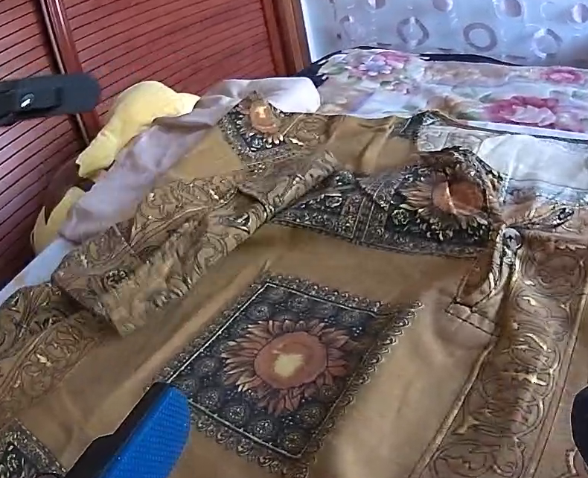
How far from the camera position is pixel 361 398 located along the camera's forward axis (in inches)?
6.82

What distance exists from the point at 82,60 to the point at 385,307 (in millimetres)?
866

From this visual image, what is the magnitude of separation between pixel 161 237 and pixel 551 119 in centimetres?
91.2

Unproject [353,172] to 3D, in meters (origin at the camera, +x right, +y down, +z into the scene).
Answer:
(0.041, -0.047, 0.321)

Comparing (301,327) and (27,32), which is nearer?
(301,327)

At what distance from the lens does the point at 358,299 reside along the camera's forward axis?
0.219 metres

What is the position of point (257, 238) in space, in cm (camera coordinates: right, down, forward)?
(-2.3, 0.0, 28.5)

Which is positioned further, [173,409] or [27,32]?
[27,32]

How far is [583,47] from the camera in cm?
149.6

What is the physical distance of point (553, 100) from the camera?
38.10 inches

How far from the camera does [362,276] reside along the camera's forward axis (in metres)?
0.231

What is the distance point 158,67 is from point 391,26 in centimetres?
132.5

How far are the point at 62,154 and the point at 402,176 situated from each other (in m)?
0.792

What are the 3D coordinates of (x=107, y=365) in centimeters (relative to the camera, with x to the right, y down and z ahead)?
(-10.0, 6.4, 22.3)

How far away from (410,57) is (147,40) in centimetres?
78.6

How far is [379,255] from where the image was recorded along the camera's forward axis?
240 mm

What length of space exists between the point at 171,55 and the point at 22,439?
983 mm

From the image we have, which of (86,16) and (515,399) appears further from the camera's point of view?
(86,16)

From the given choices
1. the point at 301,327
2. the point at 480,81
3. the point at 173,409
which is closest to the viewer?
the point at 173,409

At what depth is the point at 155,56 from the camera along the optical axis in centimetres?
97.0

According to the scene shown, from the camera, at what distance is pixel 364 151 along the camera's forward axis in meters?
0.346

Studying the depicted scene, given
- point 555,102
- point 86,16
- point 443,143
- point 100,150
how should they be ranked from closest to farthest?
point 443,143 → point 100,150 → point 86,16 → point 555,102

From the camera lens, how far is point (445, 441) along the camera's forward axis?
0.485ft
